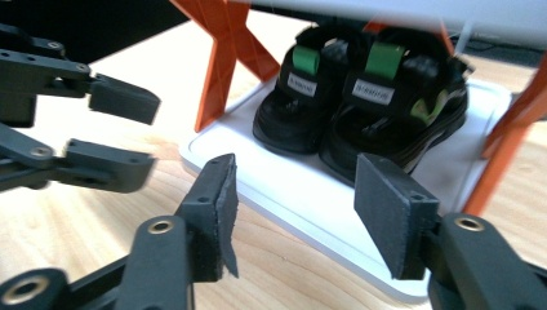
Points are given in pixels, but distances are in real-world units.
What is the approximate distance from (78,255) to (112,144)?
0.127m

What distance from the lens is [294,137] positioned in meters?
0.242

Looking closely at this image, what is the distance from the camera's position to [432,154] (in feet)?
0.793

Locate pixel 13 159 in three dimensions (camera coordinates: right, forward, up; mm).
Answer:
(-107, 115, -2)

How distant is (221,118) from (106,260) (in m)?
0.167

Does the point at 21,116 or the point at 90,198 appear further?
the point at 90,198

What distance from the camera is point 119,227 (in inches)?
8.87

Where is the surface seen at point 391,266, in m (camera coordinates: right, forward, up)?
(0.034, 0.080, -0.032)

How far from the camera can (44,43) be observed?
0.542ft

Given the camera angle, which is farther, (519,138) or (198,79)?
(198,79)

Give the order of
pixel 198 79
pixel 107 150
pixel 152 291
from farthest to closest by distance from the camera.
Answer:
pixel 198 79 > pixel 107 150 > pixel 152 291

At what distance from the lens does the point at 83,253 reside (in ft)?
0.695

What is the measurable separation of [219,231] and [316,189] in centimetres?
16.5

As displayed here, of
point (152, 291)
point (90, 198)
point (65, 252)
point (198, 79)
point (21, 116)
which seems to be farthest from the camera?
point (198, 79)

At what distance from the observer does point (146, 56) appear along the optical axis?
44.5cm

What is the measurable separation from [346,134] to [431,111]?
6.3 centimetres

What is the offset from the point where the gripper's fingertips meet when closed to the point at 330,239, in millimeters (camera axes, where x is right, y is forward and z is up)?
(32, 84, -53)

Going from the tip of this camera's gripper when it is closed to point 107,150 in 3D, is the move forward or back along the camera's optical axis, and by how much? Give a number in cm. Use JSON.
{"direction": "forward", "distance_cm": 2.4}

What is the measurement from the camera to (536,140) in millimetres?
253

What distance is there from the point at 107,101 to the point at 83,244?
0.393 ft

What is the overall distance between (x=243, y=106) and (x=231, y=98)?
3.3cm

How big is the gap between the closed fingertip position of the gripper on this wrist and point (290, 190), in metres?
0.121

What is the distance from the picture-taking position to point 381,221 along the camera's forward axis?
86 millimetres

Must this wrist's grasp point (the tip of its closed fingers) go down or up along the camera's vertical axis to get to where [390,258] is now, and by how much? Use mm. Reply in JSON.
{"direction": "down", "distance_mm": 24}

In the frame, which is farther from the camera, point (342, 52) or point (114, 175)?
point (342, 52)

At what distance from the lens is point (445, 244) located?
63 mm

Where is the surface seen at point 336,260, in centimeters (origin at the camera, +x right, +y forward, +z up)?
(4.3, 19.1, -7.2)
